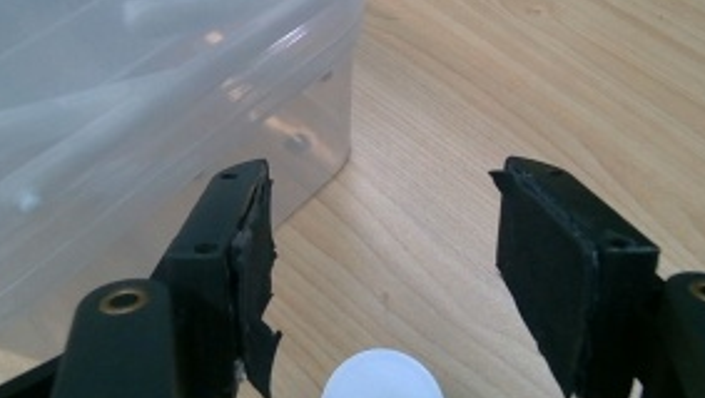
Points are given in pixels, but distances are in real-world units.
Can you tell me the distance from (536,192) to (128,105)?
0.358 ft

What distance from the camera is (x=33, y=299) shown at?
0.498 ft

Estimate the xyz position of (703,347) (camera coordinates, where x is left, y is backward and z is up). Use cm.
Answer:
(-3.8, -6.0, -1.6)

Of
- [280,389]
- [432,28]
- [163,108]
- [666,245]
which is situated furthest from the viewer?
[432,28]

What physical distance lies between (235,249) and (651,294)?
5.7 centimetres

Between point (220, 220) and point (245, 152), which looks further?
point (245, 152)

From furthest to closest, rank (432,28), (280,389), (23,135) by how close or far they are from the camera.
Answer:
(432,28), (280,389), (23,135)

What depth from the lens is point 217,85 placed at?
16.3cm

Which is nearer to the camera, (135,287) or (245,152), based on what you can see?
(135,287)

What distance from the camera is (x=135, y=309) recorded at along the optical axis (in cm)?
6.8

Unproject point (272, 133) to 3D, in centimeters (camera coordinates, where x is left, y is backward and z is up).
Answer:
(3.0, -20.2, 2.5)

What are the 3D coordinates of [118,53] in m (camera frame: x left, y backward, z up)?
(0.060, -0.135, 0.037)

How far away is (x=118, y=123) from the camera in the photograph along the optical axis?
5.69 inches

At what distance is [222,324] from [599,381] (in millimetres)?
53

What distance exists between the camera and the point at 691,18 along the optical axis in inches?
12.77

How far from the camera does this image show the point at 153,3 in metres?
0.135

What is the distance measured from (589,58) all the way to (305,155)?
0.185 m

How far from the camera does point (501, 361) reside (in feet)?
0.763

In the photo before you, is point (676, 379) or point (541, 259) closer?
point (676, 379)

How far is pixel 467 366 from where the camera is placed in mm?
232

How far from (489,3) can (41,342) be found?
295mm

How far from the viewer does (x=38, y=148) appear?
0.132 metres

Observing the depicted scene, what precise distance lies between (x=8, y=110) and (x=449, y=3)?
0.888 ft
